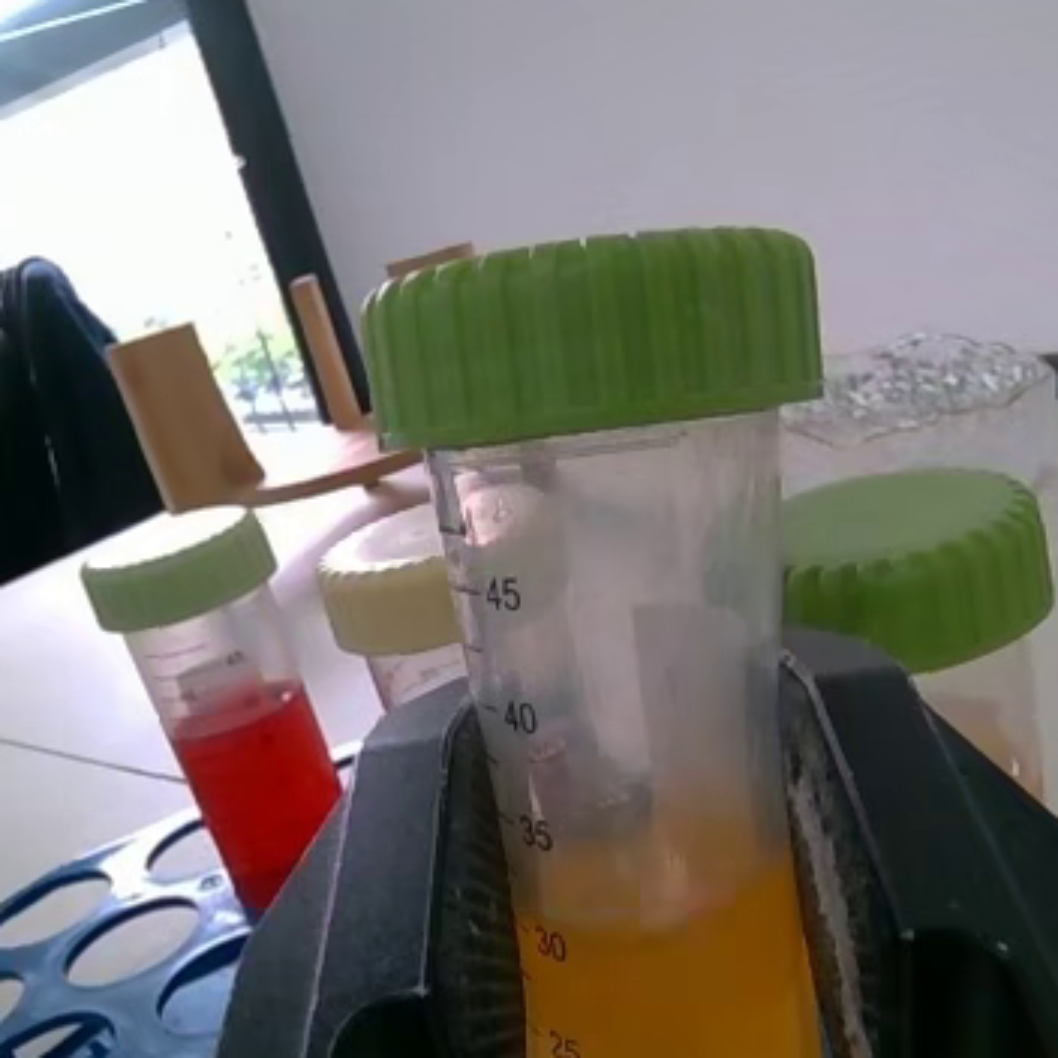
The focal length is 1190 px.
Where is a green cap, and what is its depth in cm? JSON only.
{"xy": [593, 335], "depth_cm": 7.6}
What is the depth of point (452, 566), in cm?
9.0
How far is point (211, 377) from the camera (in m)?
0.68
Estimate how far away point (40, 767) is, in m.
0.49
